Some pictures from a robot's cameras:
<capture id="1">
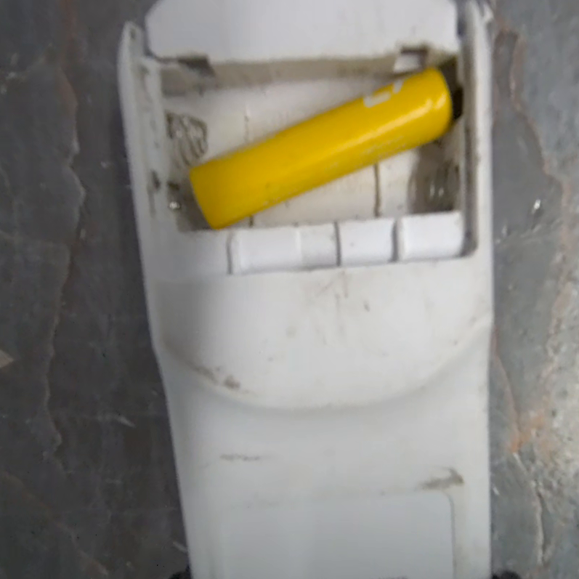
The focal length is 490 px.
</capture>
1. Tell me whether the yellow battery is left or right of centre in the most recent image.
right
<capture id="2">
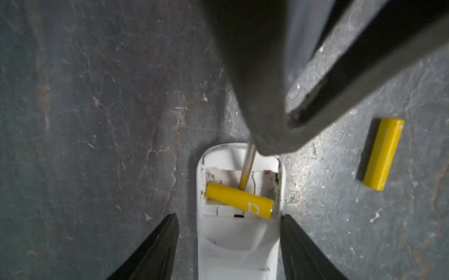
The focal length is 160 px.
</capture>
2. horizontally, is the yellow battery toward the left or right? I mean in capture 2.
right
